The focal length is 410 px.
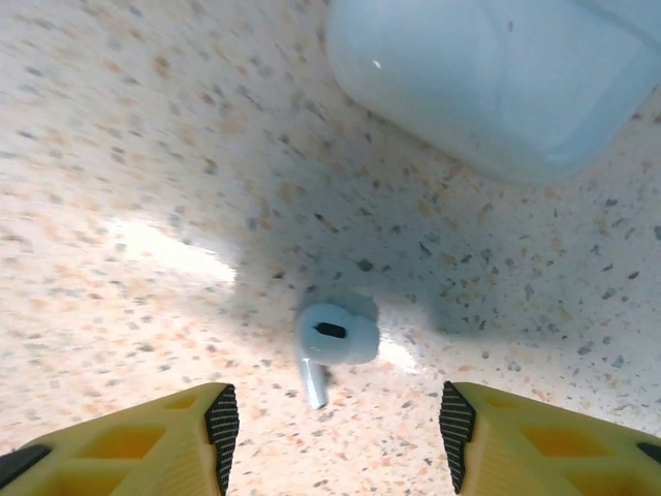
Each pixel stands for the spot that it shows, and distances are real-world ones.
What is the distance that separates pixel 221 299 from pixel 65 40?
7.2 cm

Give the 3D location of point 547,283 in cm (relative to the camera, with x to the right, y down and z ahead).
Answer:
(5.4, 0.8, 10.1)

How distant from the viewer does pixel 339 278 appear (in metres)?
0.106

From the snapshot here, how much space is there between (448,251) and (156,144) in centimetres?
7.7

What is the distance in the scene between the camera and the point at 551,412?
0.072m

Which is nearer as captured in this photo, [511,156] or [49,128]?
[511,156]

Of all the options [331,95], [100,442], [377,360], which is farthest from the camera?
[377,360]

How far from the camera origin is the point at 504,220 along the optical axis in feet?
0.319

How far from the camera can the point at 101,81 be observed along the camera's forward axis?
0.096 meters

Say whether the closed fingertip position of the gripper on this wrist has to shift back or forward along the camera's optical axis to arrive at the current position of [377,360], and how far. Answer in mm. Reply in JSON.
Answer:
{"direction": "forward", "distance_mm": 20}

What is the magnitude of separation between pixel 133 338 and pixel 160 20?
0.085 meters

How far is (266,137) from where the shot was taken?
0.096 m

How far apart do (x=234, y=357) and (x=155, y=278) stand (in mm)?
32

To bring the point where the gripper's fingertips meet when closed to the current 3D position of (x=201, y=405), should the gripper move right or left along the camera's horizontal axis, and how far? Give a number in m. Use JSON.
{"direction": "left", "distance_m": 0.026}

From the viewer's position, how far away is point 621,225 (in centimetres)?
9.5

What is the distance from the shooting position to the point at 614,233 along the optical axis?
3.76 inches

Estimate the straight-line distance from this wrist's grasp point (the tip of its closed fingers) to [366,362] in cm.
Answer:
2.0

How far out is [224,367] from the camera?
11.9cm

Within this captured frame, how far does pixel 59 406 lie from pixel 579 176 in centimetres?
16.5

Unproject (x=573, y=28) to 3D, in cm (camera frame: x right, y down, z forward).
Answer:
(4.0, -3.7, 6.6)

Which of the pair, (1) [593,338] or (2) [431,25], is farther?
(1) [593,338]

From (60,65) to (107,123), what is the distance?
0.053 feet

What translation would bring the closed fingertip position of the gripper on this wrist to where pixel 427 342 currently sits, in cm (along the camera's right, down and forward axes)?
(2.4, -1.0, 1.7)

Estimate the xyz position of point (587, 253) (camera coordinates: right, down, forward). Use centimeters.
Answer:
(6.2, 0.0, 9.8)

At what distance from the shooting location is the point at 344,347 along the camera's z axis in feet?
0.331

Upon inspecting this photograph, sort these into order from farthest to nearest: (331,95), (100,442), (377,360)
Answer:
(377,360)
(331,95)
(100,442)

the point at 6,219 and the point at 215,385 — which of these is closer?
the point at 215,385
